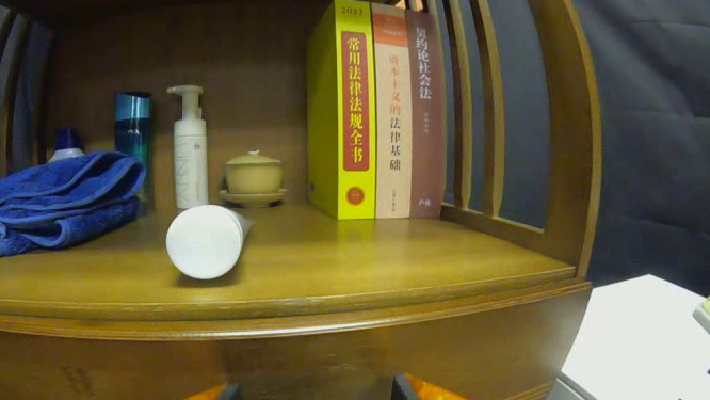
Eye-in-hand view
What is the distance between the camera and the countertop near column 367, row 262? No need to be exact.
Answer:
Its depth is about 20 cm.
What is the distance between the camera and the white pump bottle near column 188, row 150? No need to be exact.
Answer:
Its depth is about 41 cm.
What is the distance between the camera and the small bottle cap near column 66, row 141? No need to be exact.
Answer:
Its depth is about 35 cm.
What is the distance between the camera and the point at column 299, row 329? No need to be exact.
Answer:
Its depth is about 13 cm.
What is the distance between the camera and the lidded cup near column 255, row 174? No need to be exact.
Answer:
Its depth is about 40 cm.
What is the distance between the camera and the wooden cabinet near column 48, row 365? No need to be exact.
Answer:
Its depth is about 10 cm.
